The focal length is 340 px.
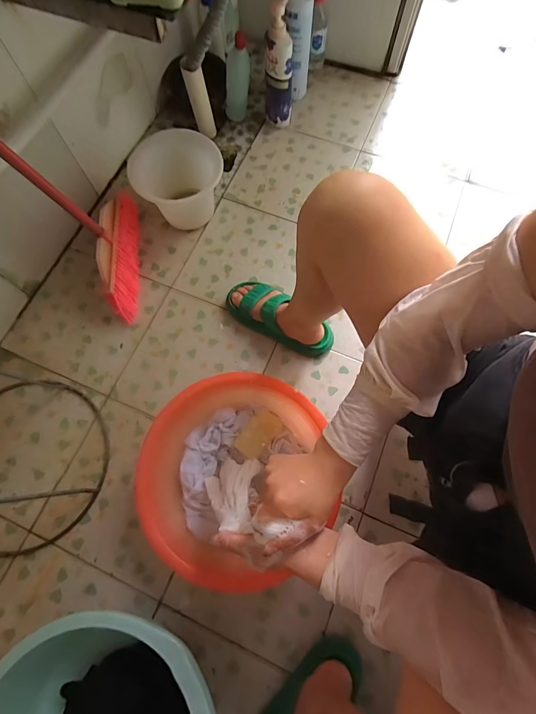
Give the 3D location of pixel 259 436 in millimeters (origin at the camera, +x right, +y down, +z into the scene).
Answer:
(-16, 160, 672)

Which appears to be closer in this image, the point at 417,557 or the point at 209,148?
the point at 417,557

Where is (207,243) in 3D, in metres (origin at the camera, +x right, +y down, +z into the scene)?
(-0.159, -0.296, 0.877)

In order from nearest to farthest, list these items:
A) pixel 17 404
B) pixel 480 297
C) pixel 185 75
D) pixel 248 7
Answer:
pixel 480 297 < pixel 17 404 < pixel 185 75 < pixel 248 7

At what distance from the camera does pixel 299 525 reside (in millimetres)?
354

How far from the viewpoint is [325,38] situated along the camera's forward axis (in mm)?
982

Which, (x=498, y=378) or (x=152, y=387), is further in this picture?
(x=152, y=387)

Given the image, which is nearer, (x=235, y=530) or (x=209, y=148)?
(x=235, y=530)

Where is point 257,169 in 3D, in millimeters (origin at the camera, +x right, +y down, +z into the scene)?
(-30, -532, 951)

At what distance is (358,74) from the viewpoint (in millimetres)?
1020

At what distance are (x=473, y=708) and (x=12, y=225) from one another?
979 millimetres

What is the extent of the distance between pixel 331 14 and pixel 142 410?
4.052 feet

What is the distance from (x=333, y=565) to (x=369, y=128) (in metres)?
1.107

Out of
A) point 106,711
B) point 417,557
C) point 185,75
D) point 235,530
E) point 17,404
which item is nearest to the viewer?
point 417,557

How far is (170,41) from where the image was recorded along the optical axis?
0.961 metres

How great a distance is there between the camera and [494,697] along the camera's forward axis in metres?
0.261

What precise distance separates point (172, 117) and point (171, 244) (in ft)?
1.545

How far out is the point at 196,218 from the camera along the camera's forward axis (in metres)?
0.851

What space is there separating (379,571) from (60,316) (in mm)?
825

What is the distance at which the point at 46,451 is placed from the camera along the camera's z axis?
72.4 centimetres

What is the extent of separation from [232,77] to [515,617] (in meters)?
1.212

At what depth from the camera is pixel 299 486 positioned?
364 mm

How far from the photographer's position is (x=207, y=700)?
479 millimetres
